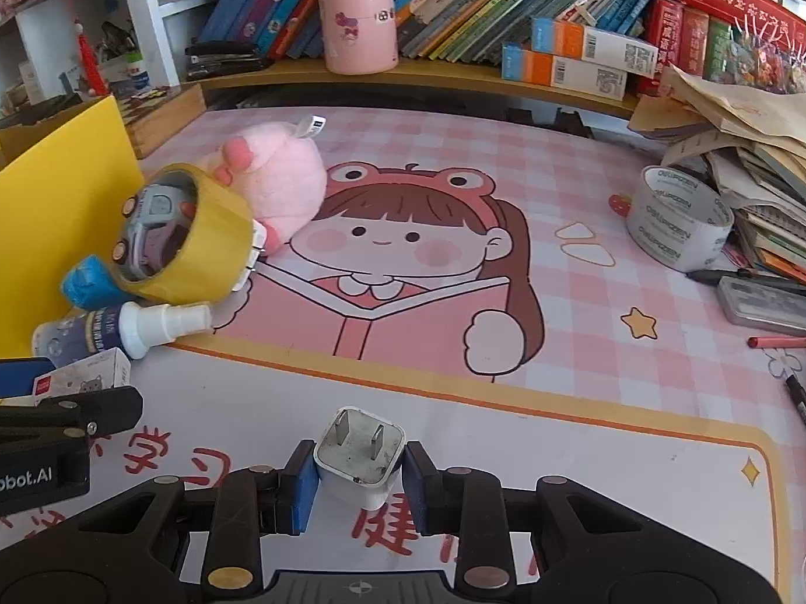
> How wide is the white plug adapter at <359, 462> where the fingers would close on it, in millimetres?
approx. 26 millimetres
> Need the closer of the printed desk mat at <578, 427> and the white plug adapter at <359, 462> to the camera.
the white plug adapter
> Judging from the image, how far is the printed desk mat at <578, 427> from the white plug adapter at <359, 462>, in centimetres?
approx. 11.7 centimetres
